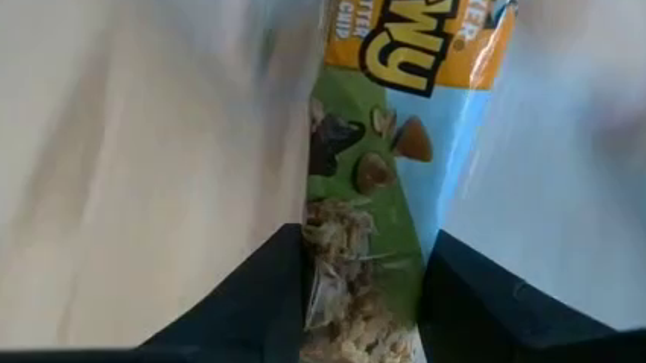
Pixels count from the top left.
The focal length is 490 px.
So how far away from us is the green-yellow granola bar at (x=379, y=111) in this picture?
Approx. 82 millimeters
If you measured straight from the spot at (x=269, y=318) to the green-yellow granola bar at (x=379, y=111) with a ruler, what would you get?
Approx. 37 millimeters
Estimate the camera's range to the spot at (x=116, y=204).
Approx. 235 millimeters
